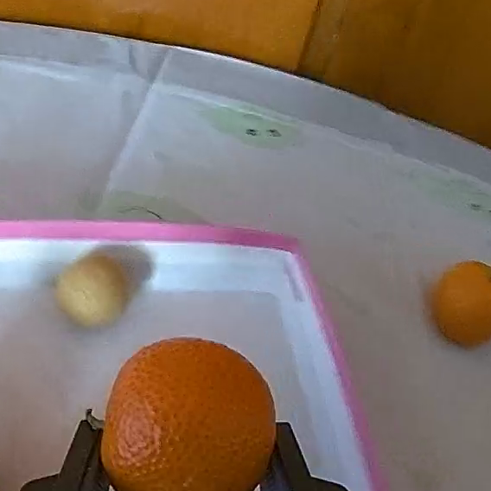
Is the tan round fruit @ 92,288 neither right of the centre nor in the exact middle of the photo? yes
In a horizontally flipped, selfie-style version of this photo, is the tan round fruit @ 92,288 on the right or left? right
